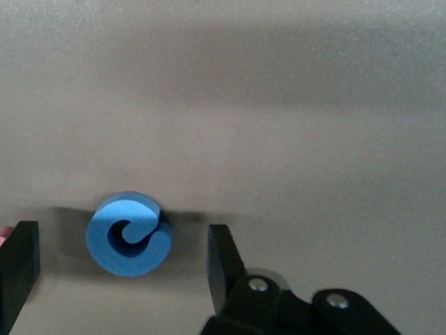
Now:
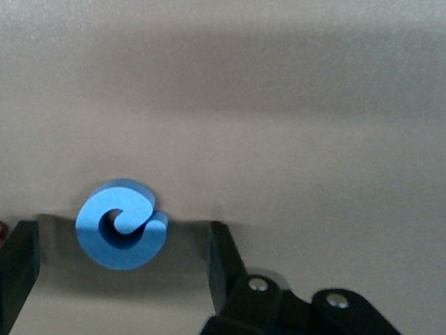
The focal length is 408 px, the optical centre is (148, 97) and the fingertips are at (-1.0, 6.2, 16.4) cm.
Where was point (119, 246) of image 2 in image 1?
[125, 254]
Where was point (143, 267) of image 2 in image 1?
[148, 273]
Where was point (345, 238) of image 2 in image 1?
[344, 231]
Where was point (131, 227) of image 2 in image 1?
[138, 237]
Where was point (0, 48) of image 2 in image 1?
[16, 46]
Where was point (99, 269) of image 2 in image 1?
[105, 273]
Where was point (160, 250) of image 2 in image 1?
[164, 258]
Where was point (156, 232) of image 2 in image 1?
[161, 242]
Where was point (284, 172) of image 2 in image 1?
[286, 166]
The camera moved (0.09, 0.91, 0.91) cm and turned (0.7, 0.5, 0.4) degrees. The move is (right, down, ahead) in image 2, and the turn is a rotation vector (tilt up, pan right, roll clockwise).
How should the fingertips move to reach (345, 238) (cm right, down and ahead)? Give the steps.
Same point in image 1: (344, 231)
Lens distortion: small
Without the rotation = (344, 231) rotated by (-0.7, -0.5, -0.4) degrees = (341, 235)
Shift in x = 341 − 345 = -4 px, too small to triangulate
Depth ≈ 14.8 cm
Right of the camera = (x − centre x) × depth / focal length = (345 − 148) × 14.8 / 408 = 7.1 cm
Down from the camera = (y − centre y) × depth / focal length = (238 − 97) × 14.8 / 408 = 5.1 cm
Offset = (right, down, depth) − fingertips = (7.1, 5.1, 14.8) − (-1.0, 6.2, 16.4) = (8.1, -1.1, -1.6) cm
Between the fingers? no
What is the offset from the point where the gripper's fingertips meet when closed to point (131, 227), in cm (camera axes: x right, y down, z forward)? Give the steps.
Same point in image 1: (138, 237)
Lens distortion: small
Without the rotation = (138, 237) rotated by (-0.7, -0.5, -0.4) degrees = (135, 243)
Shift in y = 243 − 227 = 16 px
Pixels from centre = 243 − 97 = 146 px
Depth = (focal length × move down − pixels from centre × move ahead) / shift = (408 × 0.91 − 146 × 0.91) / 16 = (371.28 − 132.86) / 16 = 238.42 / 16 = 14.9 cm
Right of the camera = (x − centre x) × depth / focal length = (131 − 148) × 14.9 / 408 = -0.6 cm
Down from the camera = (y − centre y) × depth / focal length = (227 − 97) × 14.9 / 408 = 4.7 cm
Offset = (right, down, depth) − fingertips = (-0.6, 4.7, 14.9) − (-1.0, 6.2, 16.4) = (0.4, -1.5, -1.5) cm
Between the fingers? maybe
